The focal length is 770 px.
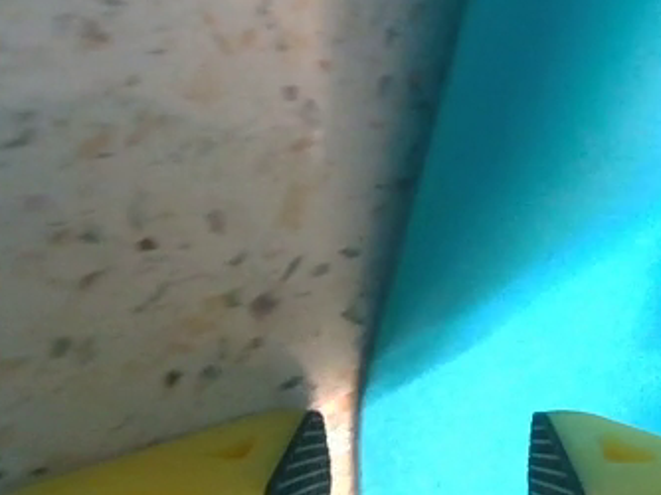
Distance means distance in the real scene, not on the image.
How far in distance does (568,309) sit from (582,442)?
0.041m

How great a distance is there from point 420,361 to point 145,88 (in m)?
0.052

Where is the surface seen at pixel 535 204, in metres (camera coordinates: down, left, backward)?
(-0.006, -0.027, -0.101)

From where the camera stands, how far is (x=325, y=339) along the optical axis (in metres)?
0.092

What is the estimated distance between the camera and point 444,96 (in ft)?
0.286

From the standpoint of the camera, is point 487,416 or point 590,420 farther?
point 487,416

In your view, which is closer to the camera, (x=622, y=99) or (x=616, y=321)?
(x=622, y=99)

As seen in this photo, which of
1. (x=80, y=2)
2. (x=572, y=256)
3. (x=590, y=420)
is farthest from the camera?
(x=572, y=256)

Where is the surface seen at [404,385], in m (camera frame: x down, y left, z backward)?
(0.018, -0.010, -0.102)

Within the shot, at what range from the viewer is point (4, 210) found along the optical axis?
67 mm

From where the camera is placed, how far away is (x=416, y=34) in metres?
0.082

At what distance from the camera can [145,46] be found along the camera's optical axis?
6.7cm

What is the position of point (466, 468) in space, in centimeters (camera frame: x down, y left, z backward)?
(3.3, -2.0, -11.7)

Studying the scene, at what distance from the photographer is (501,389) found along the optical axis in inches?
4.50

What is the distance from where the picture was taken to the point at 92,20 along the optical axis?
0.064 m

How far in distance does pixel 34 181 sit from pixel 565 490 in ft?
0.187

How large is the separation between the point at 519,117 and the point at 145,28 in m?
0.047

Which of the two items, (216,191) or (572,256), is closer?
(216,191)

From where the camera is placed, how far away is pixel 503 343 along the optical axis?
110mm

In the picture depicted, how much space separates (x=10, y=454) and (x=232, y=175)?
0.033 metres

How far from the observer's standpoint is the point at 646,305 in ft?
0.425

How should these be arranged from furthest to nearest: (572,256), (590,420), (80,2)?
(572,256) > (590,420) > (80,2)
